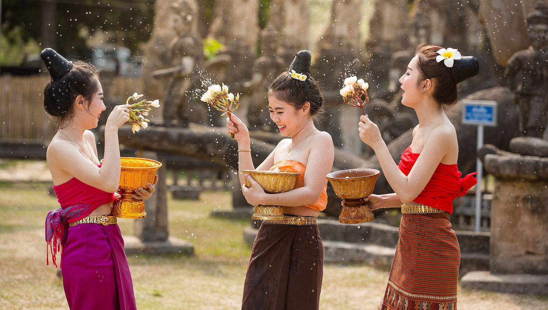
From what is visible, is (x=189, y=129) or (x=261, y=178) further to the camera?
(x=189, y=129)

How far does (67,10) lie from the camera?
150 ft

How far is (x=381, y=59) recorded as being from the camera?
1297 inches

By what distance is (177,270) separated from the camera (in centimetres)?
1416

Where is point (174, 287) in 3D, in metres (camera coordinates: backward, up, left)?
(-12.59, -1.38, 1.03)

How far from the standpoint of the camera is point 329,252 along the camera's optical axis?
50.3 feet

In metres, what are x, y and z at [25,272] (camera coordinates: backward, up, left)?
(-13.32, -1.30, 2.75)

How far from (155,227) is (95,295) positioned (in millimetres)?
9668

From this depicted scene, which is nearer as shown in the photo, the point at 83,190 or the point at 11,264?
the point at 83,190

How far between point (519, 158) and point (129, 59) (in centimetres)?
4600

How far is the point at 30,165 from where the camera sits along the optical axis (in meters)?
36.9

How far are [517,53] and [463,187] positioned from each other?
21.2ft

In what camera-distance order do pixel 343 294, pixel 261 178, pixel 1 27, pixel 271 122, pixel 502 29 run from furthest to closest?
pixel 1 27 → pixel 271 122 → pixel 502 29 → pixel 343 294 → pixel 261 178

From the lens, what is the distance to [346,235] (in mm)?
15789

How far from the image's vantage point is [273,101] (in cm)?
660

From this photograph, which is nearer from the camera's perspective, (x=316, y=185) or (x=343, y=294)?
(x=316, y=185)

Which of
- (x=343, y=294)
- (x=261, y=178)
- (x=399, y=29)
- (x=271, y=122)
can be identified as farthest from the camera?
(x=399, y=29)

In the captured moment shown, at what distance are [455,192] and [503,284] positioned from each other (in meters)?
6.07

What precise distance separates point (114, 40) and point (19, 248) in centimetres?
3400

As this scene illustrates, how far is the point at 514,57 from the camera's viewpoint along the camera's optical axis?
12609 millimetres

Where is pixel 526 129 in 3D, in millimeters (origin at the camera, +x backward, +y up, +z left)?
(-12711, 272, -2661)

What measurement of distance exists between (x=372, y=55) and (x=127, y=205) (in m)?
26.3

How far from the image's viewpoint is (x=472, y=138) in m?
15.9
